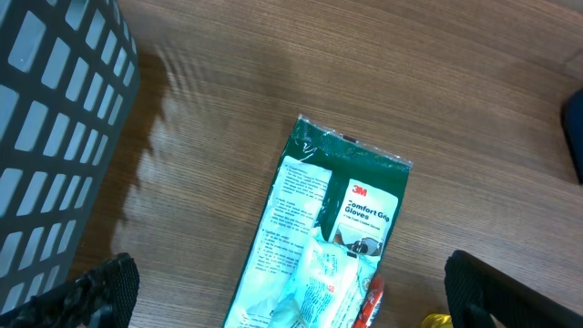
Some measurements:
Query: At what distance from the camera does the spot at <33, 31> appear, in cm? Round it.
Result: 14 cm
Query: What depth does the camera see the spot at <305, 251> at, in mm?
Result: 273 mm
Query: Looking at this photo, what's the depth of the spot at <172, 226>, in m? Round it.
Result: 0.29 m
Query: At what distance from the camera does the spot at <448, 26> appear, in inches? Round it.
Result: 14 in
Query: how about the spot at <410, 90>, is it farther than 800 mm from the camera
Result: no
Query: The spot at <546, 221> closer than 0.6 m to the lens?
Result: yes
